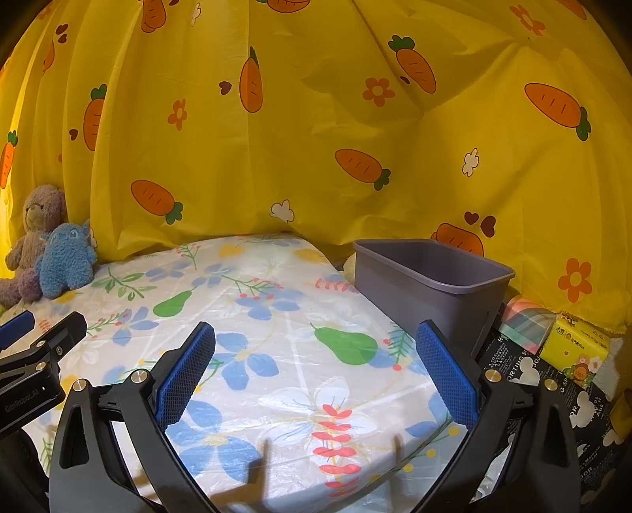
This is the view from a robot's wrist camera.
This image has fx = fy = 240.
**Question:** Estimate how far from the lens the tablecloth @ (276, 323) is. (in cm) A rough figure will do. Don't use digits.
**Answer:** Thirty-three centimetres

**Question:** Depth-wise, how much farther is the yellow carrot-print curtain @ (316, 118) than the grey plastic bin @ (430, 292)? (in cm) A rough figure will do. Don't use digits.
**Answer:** Thirty-one centimetres

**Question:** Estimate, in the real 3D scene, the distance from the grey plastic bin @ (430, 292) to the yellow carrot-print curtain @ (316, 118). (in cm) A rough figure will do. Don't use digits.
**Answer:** Fifty-three centimetres

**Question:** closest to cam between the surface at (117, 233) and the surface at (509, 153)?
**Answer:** The surface at (509, 153)

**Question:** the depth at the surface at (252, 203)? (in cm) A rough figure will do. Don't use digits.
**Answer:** Fifty-four centimetres

